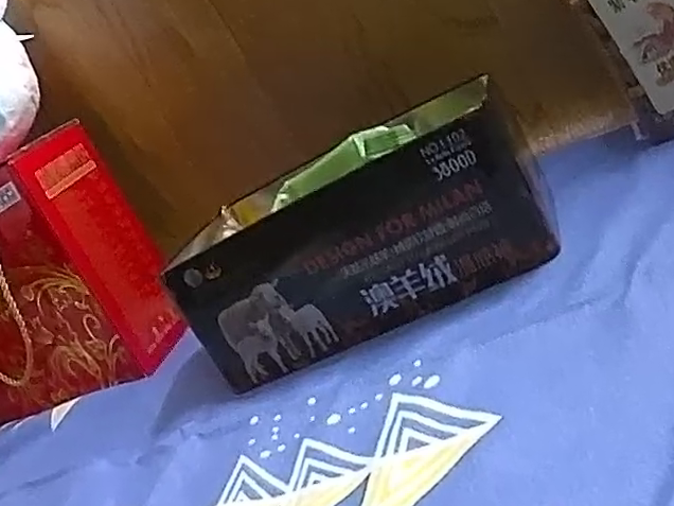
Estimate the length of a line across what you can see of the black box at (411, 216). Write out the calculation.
Physical size ≈ 20.6 cm
Edges: (190, 323), (531, 159)
Size in pixels = √((531 - 190)² + (323 - 159)²) = 378 px
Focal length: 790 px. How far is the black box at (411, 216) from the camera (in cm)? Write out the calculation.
Distance = focal length × physical size / size in pixels = 790 × 20.6 / 378 = 43.1 cm
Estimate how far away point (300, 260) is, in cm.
40.7
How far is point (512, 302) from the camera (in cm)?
36.0
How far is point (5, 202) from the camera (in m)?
0.546
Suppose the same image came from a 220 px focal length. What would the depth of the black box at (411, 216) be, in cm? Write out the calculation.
Distance = focal length × physical size / size in pixels = 220 × 20.6 / 378 = 12.0 cm
